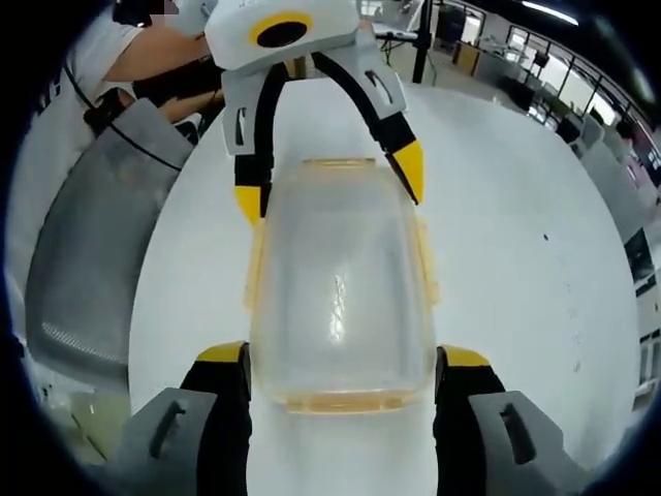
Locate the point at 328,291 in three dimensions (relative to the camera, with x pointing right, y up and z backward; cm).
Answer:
(-0.7, -3.0, -15.9)

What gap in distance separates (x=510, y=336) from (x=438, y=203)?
0.178m

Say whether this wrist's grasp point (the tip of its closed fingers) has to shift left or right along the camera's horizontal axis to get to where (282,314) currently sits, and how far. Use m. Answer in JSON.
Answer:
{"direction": "left", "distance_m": 0.053}

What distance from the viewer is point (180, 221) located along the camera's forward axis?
239mm

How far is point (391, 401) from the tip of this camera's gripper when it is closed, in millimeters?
44

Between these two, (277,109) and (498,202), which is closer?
(498,202)

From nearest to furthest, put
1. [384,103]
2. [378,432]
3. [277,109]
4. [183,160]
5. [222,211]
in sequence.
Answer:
1. [384,103]
2. [378,432]
3. [222,211]
4. [183,160]
5. [277,109]

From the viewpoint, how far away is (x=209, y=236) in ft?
0.742

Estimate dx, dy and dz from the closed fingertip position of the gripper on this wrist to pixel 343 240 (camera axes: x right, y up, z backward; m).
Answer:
(-0.008, 0.065, -0.050)

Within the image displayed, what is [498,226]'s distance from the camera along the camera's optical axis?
0.745 ft

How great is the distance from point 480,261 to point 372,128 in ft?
0.604

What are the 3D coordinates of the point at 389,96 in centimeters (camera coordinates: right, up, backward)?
(3.1, 9.3, -10.5)

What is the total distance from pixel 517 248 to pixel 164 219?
0.487m

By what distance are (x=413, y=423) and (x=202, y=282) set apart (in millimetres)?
247

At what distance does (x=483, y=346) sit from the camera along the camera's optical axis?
0.544 feet

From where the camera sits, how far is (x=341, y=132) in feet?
1.004

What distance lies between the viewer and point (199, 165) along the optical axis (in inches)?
11.42

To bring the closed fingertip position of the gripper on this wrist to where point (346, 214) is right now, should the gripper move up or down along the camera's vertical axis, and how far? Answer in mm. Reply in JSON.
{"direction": "up", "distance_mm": 87}

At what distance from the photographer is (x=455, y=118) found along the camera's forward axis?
35.0cm

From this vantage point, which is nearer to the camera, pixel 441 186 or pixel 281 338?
pixel 281 338

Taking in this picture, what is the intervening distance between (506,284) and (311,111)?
411 millimetres

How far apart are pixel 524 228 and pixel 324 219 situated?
27.6 cm

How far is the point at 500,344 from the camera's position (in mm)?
164

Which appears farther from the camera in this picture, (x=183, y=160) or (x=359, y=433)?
(x=183, y=160)

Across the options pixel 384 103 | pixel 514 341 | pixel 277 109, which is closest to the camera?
pixel 384 103

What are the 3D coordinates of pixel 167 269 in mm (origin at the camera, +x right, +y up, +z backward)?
(-210, -21, -208)

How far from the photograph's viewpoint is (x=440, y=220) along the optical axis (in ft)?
0.754
